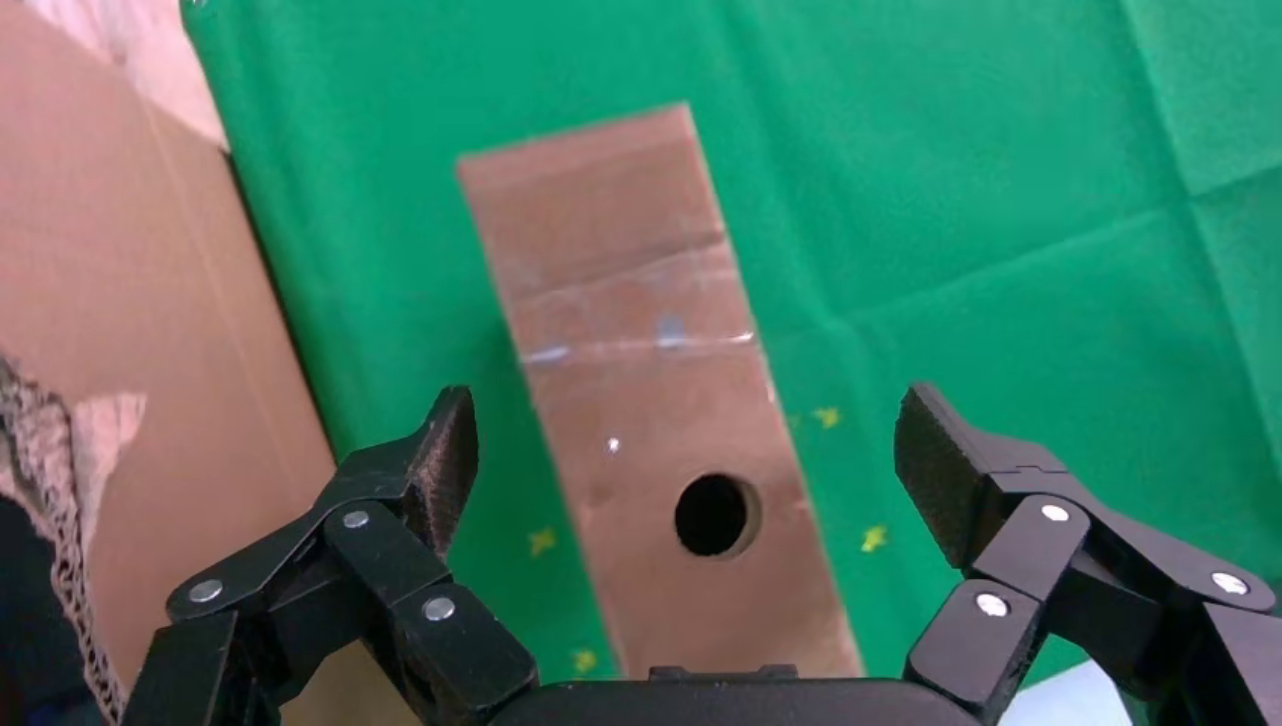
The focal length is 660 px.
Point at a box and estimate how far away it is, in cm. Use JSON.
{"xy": [637, 303], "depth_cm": 14.1}
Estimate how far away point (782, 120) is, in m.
0.385
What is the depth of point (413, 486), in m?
0.118
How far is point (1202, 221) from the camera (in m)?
0.429
